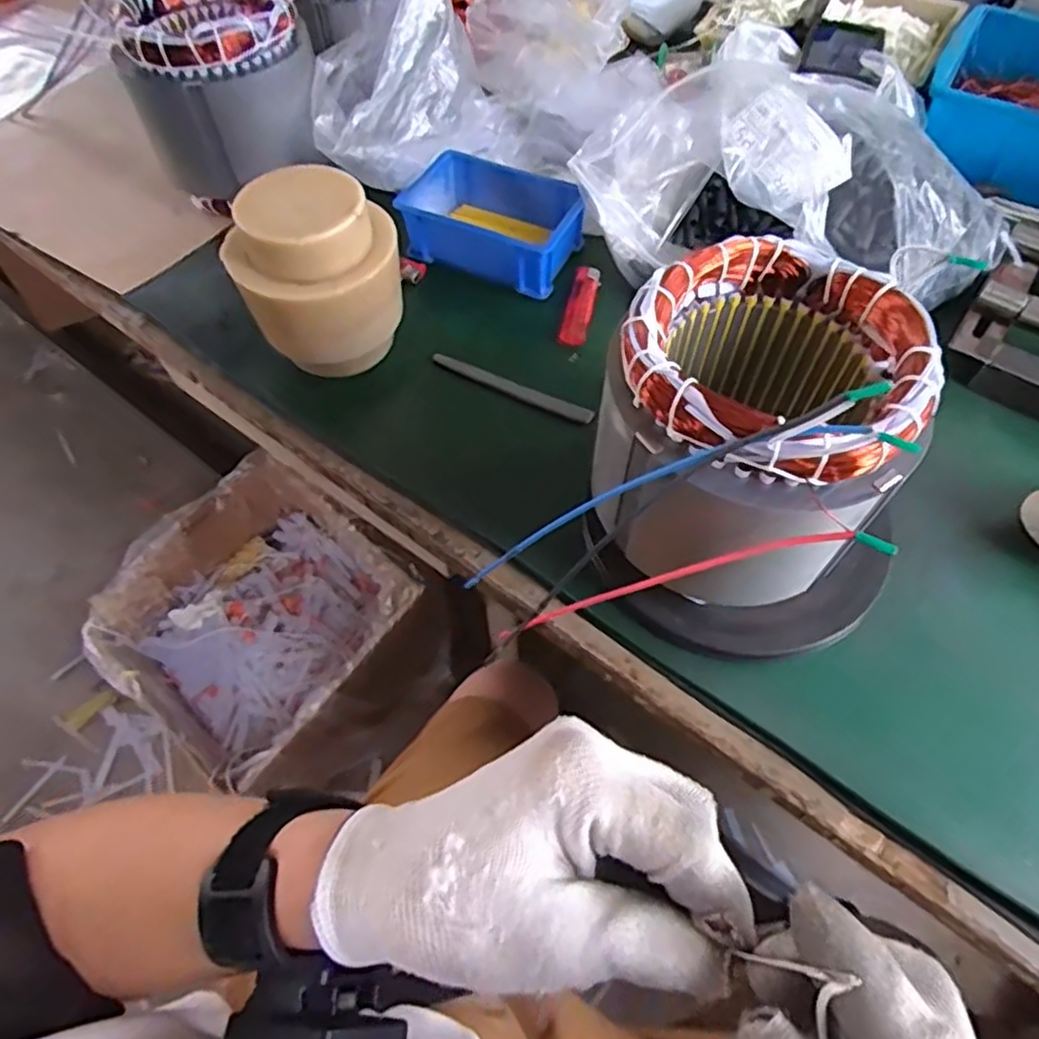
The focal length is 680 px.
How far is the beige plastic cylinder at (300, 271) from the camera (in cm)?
49.9
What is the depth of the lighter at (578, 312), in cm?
56.9
